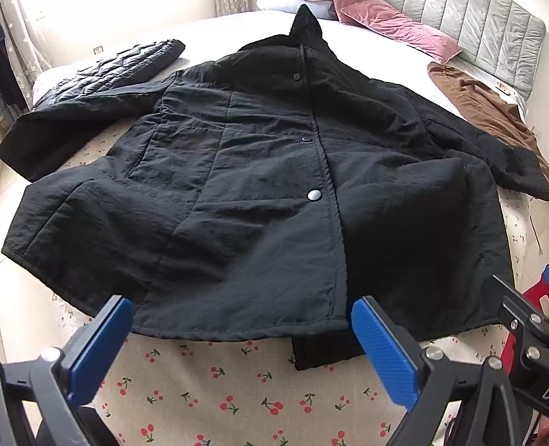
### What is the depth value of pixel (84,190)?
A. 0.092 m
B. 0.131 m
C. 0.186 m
C. 0.186 m

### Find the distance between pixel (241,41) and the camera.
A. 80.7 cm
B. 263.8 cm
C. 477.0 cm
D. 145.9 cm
A. 80.7 cm

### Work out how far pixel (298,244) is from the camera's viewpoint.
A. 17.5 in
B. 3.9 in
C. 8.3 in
C. 8.3 in

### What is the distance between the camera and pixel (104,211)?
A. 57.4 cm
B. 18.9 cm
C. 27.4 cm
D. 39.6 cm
B. 18.9 cm

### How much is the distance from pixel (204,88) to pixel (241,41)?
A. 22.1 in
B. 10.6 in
A. 22.1 in

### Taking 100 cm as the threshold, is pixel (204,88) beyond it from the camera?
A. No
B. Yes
A. No

